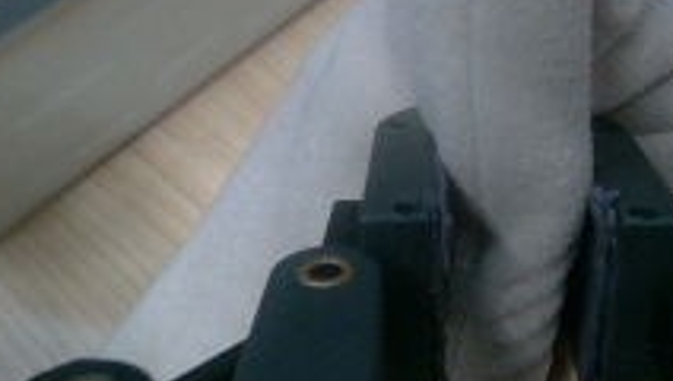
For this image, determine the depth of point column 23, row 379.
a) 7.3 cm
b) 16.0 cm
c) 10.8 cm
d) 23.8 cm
d)
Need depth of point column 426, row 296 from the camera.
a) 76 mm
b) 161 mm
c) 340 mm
a)
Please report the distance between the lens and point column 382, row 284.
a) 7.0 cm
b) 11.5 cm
a)
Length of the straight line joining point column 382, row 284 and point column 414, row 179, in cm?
1.6 cm
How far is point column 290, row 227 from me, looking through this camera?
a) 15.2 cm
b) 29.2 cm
a)
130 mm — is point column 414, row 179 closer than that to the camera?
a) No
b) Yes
b)
